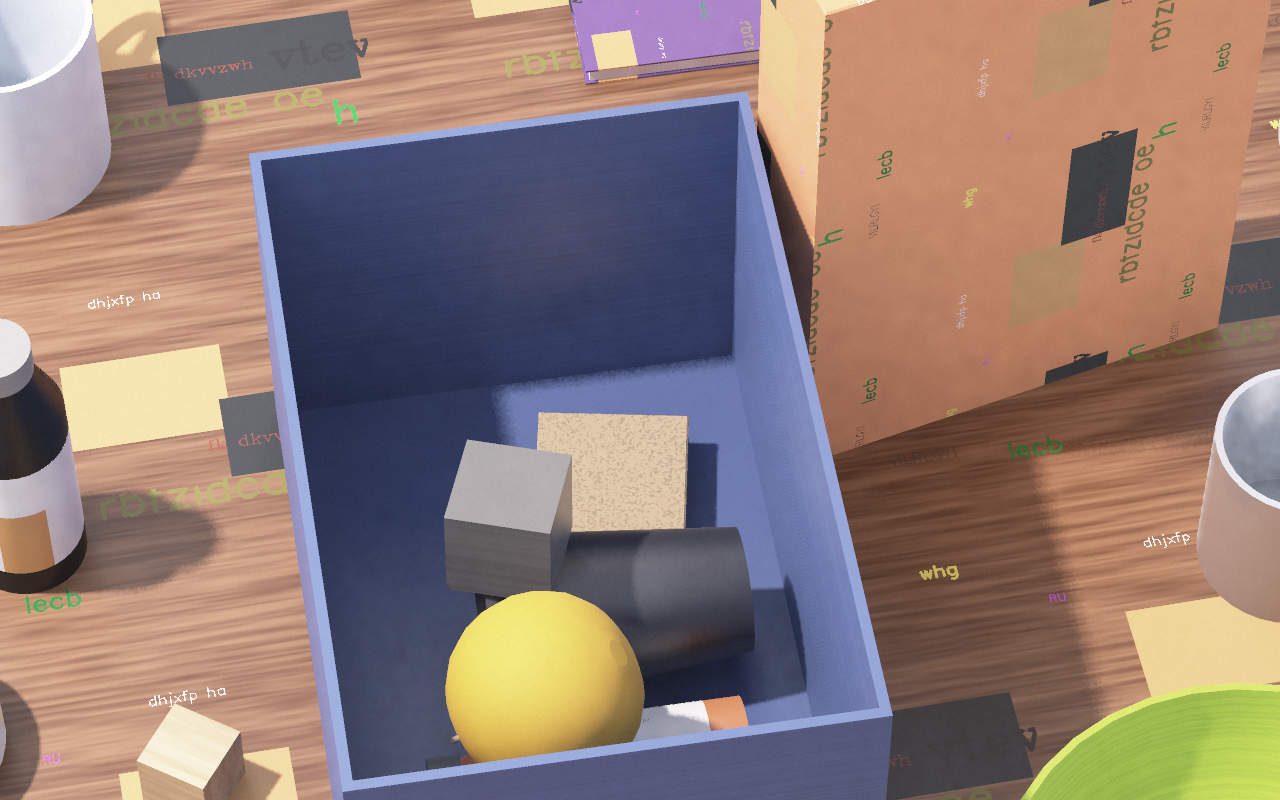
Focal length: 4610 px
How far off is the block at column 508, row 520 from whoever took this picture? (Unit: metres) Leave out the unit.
1.78
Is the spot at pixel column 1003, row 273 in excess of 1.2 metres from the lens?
Yes
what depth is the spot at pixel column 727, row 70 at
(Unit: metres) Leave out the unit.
2.07
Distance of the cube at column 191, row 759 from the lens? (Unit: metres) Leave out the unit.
1.82
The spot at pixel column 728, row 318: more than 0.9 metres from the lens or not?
Yes
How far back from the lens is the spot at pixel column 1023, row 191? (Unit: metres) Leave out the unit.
1.85
